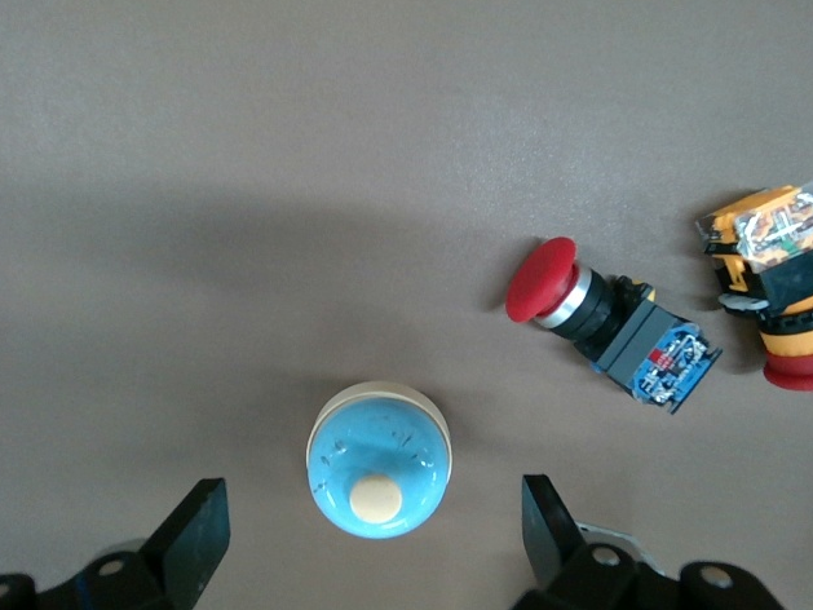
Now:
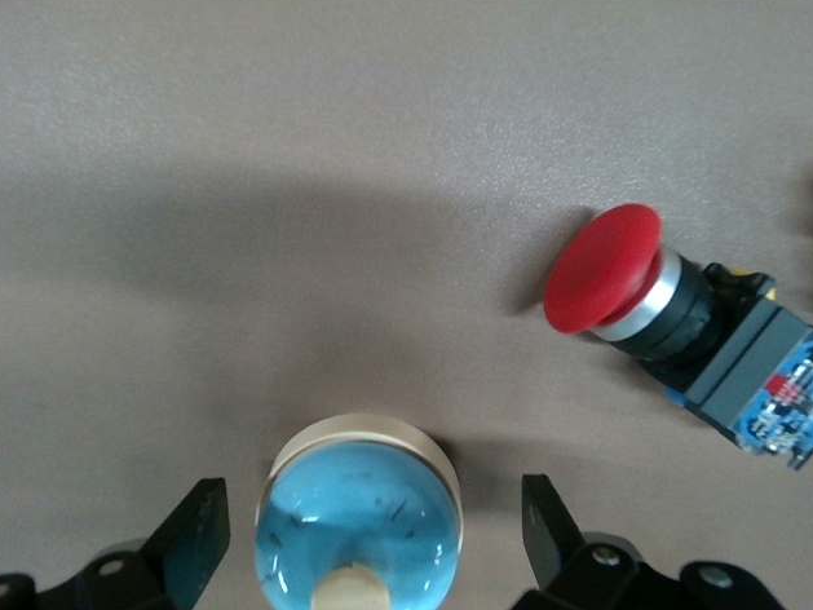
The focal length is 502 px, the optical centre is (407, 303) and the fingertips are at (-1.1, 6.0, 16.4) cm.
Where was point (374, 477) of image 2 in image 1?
[391, 419]
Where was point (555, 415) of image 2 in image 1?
[516, 382]
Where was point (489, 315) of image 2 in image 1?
[469, 312]
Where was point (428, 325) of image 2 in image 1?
[427, 318]
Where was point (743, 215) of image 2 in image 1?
[645, 242]
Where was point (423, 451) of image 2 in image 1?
[424, 406]
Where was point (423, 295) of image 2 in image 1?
[422, 297]
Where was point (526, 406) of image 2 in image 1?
[496, 375]
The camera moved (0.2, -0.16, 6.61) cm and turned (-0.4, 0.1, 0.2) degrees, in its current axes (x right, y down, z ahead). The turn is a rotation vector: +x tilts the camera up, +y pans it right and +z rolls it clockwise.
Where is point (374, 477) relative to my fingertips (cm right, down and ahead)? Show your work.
Same point in image 1: (391, 419)
Lens distortion: small
Without the rotation = (391, 419) rotated by (0.4, -0.1, -0.2) degrees = (391, 415)
Shift in y = 415 - 477 = -62 px
Pixels from centre = 415 - 303 = 112 px
Depth = (focal length * move down - pixels from centre * move ahead) / shift = (502 * (-0.16) - 112 * 6.61) / (-62) = (-80.32 - 740.32) / (-62) = -820.64 / (-62) = 13.2 cm
Right of the camera = (x - centre x) * depth / focal length = (374 - 407) * 13.2 / 502 = -0.9 cm
Down from the camera = (y - centre y) * depth / focal length = (477 - 303) * 13.2 / 502 = 4.6 cm
Offset = (right, down, depth) - fingertips = (-0.9, 4.6, 13.2) - (-1.1, 6.0, 16.4) = (0.2, -1.4, -3.2) cm
Would the fingertips close on that exact spot? maybe
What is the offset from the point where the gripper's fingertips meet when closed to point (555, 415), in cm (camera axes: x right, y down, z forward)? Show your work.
Same point in image 1: (516, 382)
Lens distortion: small
Without the rotation = (516, 382) rotated by (0.4, -0.1, -0.2) degrees = (515, 378)
Shift in x = 515 - 555 = -40 px
Pixels from centre = 515 - 407 = 108 px
Depth = (focal length * move right - pixels from centre * move ahead) / shift = (502 * 0.2 - 108 * 6.61) / (-40) = (100.4 - 713.88) / (-40) = -613.48 / (-40) = 15.3 cm
Right of the camera = (x - centre x) * depth / focal length = (555 - 407) * 15.3 / 502 = 4.5 cm
Down from the camera = (y - centre y) * depth / focal length = (415 - 303) * 15.3 / 502 = 3.4 cm
Offset = (right, down, depth) - fingertips = (4.5, 3.4, 15.3) - (-1.1, 6.0, 16.4) = (5.6, -2.6, -1.1) cm
Would the fingertips close on that exact spot? no
